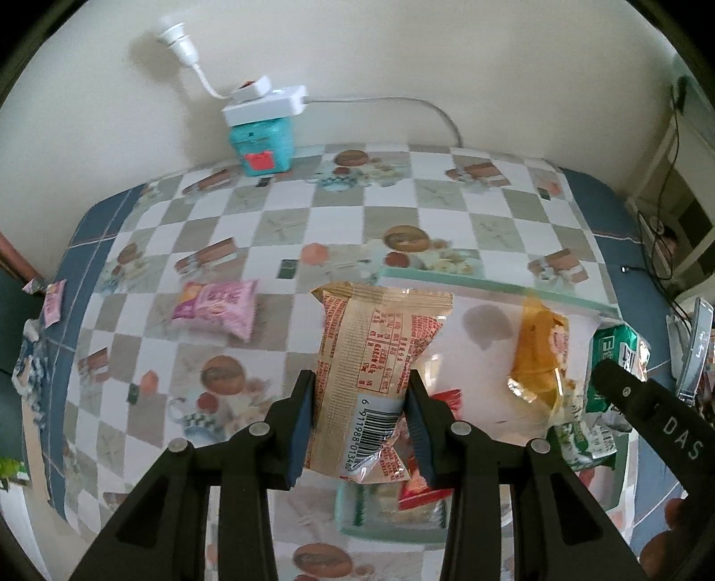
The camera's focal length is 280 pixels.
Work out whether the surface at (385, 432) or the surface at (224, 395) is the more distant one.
The surface at (224, 395).

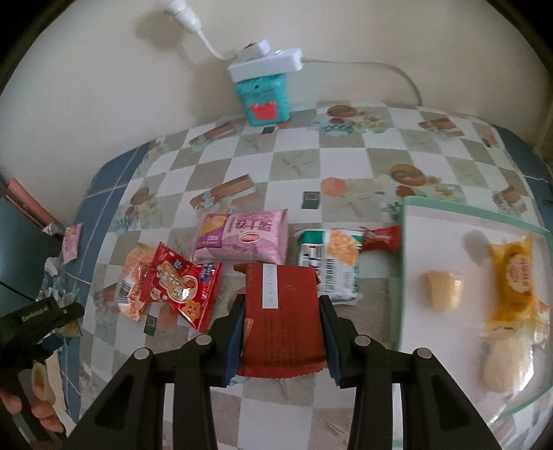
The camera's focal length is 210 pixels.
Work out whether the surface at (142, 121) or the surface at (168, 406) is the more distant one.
The surface at (142, 121).

